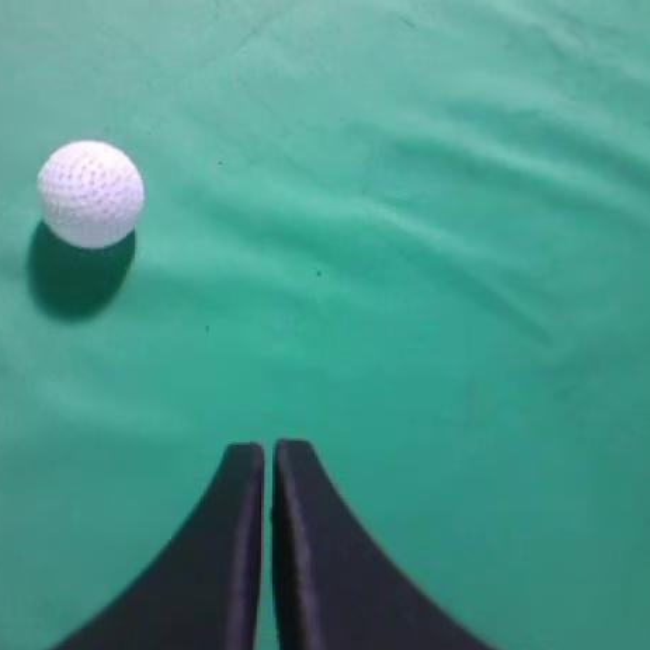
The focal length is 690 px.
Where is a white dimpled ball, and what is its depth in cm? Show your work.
Location: (90, 183)
Opposite edges: (91, 141), (91, 247)
Size in the image = 247 - 141 = 106 px
Actual size ~ 3.9 cm
Depth = focal length * actual size / size in the image = 690 * 3.9 / 106 = 25.4 cm
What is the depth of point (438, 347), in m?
0.290
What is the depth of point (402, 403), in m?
0.283
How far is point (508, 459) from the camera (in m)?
0.283
